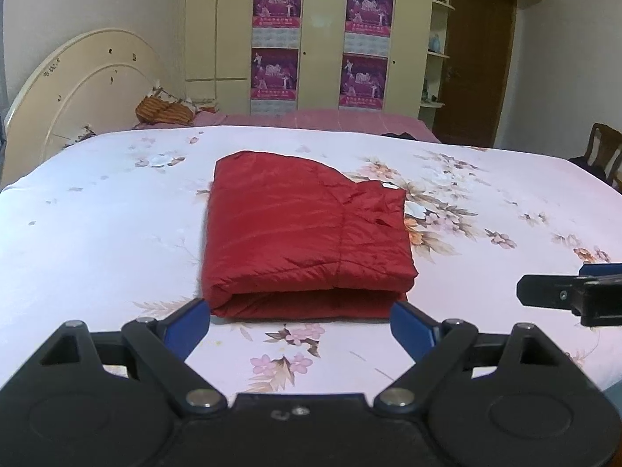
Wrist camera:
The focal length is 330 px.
Find the true width of the red padded garment at [305, 235]. Give it in cm. I'd estimate 23.9 cm.
How much distance separates the camera from the cream headboard at [84, 90] (cm)? Close to 117.5 cm.
Which is the more distant of the red padded garment at [305, 235] and the floral bedsheet at [89, 244]? The more distant is the floral bedsheet.
How far off is the brown door at [472, 59] from whoever took this picture (cm)? Maybe 278.4 cm.
